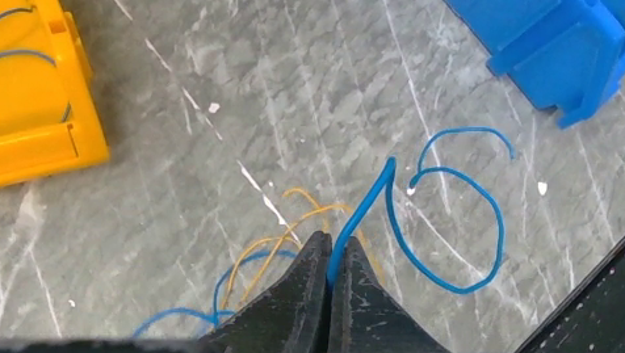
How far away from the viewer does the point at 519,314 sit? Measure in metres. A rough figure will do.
0.39
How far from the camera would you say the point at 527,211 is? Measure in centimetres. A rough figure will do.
41
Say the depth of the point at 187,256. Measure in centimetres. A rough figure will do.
35
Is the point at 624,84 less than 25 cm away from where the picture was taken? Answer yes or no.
No
